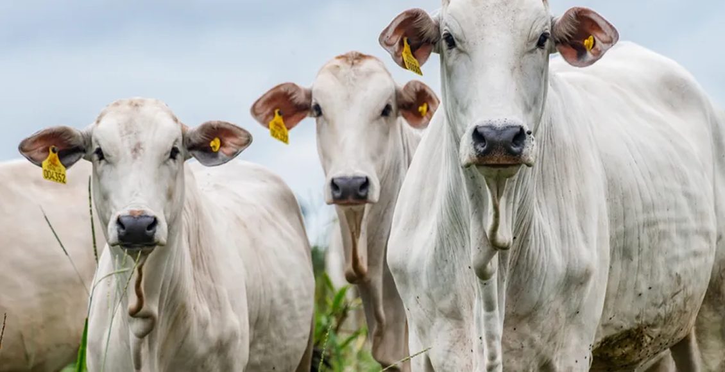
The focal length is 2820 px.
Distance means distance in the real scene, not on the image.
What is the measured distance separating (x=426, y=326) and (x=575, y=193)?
811 mm

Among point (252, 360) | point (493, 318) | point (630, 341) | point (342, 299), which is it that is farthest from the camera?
point (342, 299)

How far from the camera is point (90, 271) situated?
18.3 meters

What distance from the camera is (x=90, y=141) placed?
13949 millimetres

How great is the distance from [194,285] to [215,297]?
0.73 ft

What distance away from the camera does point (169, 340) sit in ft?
47.0

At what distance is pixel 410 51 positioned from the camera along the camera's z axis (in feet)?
36.4

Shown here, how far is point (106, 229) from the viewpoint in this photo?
13428 millimetres

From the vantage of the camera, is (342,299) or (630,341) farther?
(342,299)

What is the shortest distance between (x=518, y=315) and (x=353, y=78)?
750 centimetres

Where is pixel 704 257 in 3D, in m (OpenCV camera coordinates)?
(1.67, 0.35, 13.76)

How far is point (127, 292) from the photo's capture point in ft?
45.4

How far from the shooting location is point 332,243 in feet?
73.6

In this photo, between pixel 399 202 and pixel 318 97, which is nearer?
pixel 399 202

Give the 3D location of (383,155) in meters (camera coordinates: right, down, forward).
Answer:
(0.13, -0.19, 18.00)

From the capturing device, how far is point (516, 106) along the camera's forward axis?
10.0 m

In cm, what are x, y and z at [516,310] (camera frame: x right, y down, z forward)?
(61, 49, 1111)

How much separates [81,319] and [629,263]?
644 cm

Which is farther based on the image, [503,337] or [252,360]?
[252,360]

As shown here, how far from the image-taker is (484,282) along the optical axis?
10.7 m

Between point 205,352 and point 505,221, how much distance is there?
4193mm

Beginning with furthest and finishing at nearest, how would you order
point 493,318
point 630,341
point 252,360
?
point 252,360 > point 630,341 > point 493,318

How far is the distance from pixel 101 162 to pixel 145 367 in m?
1.06
